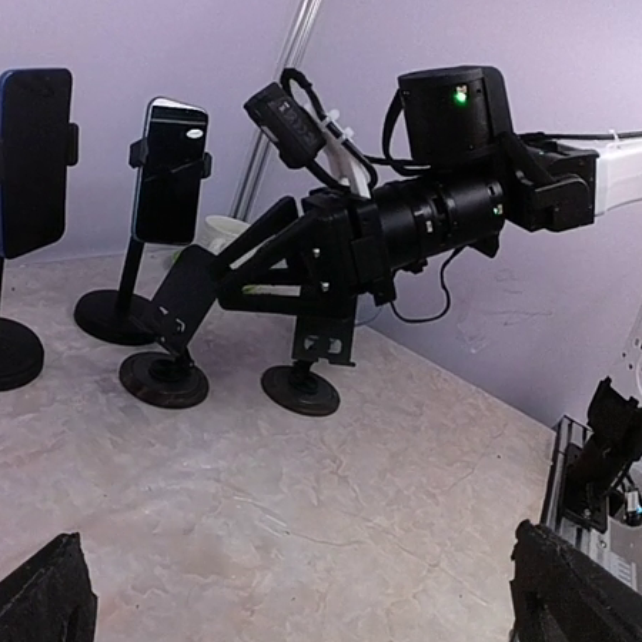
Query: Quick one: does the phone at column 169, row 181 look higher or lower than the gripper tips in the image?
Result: higher
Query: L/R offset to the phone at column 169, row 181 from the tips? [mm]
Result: left 124 mm
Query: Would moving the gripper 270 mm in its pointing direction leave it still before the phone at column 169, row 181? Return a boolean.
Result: true
